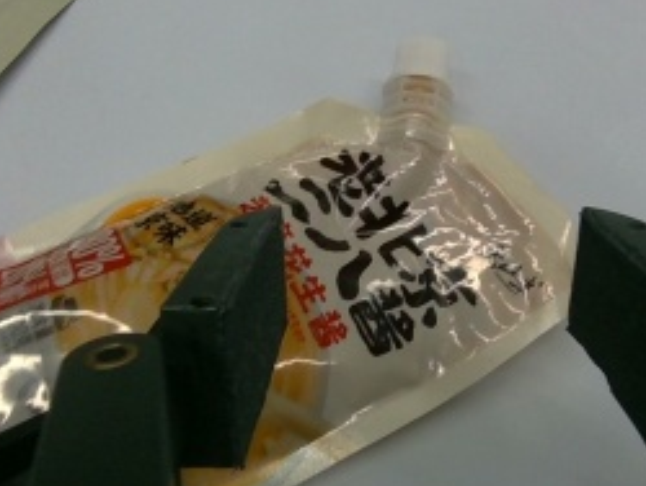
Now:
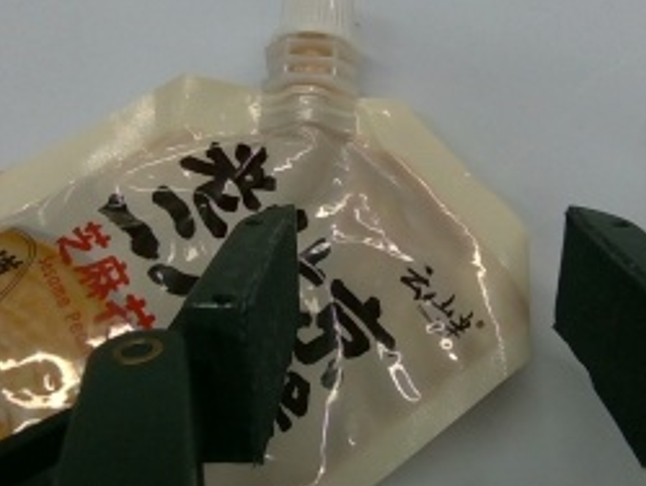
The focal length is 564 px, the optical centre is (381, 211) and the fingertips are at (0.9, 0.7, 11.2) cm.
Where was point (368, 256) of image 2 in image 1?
[456, 236]
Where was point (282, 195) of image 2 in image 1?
[396, 190]
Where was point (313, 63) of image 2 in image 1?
[421, 97]
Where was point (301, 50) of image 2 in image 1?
[412, 87]
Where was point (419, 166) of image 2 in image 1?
[495, 176]
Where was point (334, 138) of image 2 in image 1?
[432, 151]
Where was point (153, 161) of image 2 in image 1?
[301, 159]
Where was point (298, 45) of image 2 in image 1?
[410, 83]
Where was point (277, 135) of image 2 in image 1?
[391, 147]
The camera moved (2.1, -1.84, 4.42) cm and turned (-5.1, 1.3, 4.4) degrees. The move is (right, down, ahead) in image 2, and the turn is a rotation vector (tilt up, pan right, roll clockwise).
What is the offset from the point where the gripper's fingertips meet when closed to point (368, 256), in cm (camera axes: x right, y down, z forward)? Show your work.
In image 1: (456, 236)
Lens distortion: small
With the camera's turn undone = (456, 236) rotated by (5.1, -1.3, -4.4) degrees = (443, 180)
Disparity in y = 180 - 256 = -76 px
Pixels from centre = 180 - 211 = -31 px
Depth = (focal length · move down - pixels from centre · move ahead) / disparity = (564 · (-1.84) - (-31) · 4.42) / (-76) = (-1037.76 - (-137.02)) / (-76) = -900.74 / (-76) = 11.9 cm
Right of the camera = (x - centre x) · depth / focal length = (368 - 381) · 11.9 / 564 = -0.3 cm
Down from the camera = (y - centre y) · depth / focal length = (256 - 211) · 11.9 / 564 = 0.9 cm
From the fingertips = (right, down, depth) - fingertips = (-0.3, 0.9, 11.9) - (0.9, 0.7, 11.2) = (-1.2, 0.2, 0.7) cm
Between the fingers? maybe
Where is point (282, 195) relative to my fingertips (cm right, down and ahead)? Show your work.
In image 1: (396, 190)
Lens distortion: small
With the camera's turn undone = (396, 190) rotated by (5.1, -1.3, -4.4) degrees = (380, 139)
Disparity in x = 380 - 282 = 98 px
Pixels from centre = 380 - 381 = -1 px
Depth = (focal length · move right - pixels from centre · move ahead) / disparity = (564 · 2.1 - (-1) · 4.42) / 98 = (1184.4 - (-4.42)) / 98 = 1188.82 / 98 = 12.1 cm
Right of the camera = (x - centre x) · depth / focal length = (282 - 381) · 12.1 / 564 = -2.1 cm
Down from the camera = (y - centre y) · depth / focal length = (195 - 211) · 12.1 / 564 = -0.3 cm
From the fingertips = (right, down, depth) - fingertips = (-2.1, -0.3, 12.1) - (0.9, 0.7, 11.2) = (-3.0, -1.0, 0.9) cm
Between the fingers? maybe
